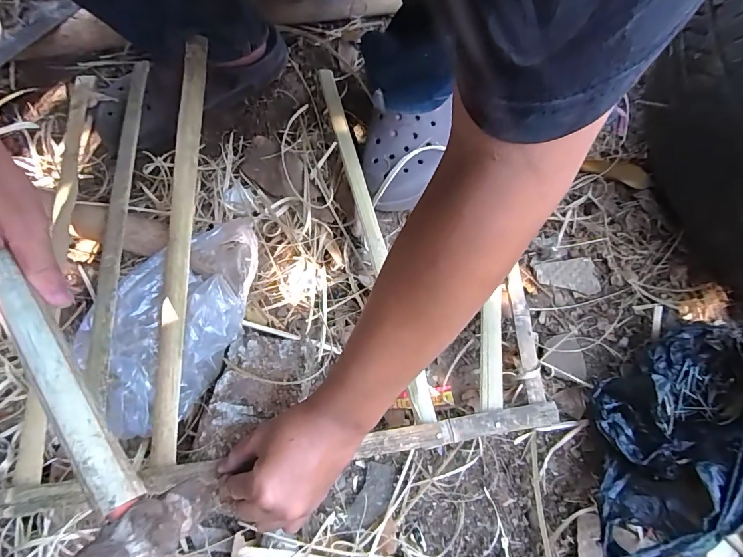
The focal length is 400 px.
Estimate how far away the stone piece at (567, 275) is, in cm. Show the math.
Endpoints: (537, 281), (597, 275)
Actual size: about 6.9 cm
Size in the image = sqrt((597 - 537)^2 + (281 - 275)^2) = 60 px
Distance from the camera = focal length * actual size / size in the image = 400 * 6.9 / 60 = 46.0 cm
